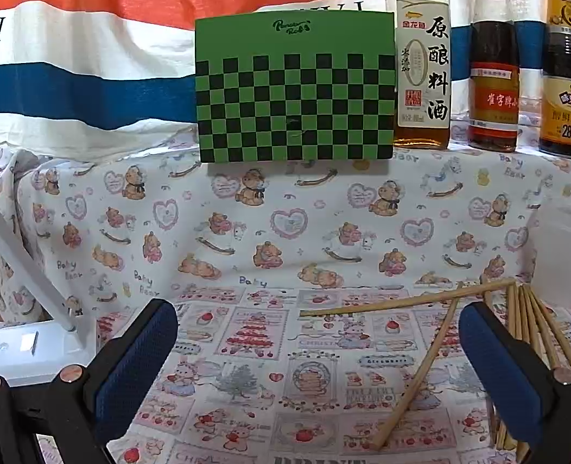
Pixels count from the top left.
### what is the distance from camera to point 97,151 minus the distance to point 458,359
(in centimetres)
9.5

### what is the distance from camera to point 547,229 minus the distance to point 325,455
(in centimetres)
9.3

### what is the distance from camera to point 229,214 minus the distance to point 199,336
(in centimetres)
4.6

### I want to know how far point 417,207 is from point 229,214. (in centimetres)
18.9

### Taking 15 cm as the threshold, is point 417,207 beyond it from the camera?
yes

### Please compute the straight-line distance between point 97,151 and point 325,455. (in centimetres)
35.8

